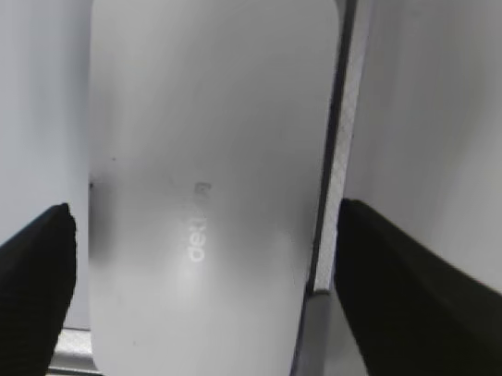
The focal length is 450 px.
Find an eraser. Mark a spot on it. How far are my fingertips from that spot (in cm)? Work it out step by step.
Where the fingertips would meet: at (203, 232), depth ≈ 12.1 cm
Eraser: at (212, 182), depth ≈ 12.5 cm
Ahead = object depth - fingertip depth = 12.5 - 12.1 = 0.4 cm
Right of the fingertips ≈ 0.2 cm
Down from the fingertips ≈ -1.3 cm
Straight-line distance = sqrt(ahead^2 + right^2 + down^2) = sqrt(0.4^2 + 0.2^2 + (-1.3)^2) = 1.4 cm
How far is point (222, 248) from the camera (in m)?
0.13
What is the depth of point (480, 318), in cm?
6.8
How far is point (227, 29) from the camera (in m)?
0.12
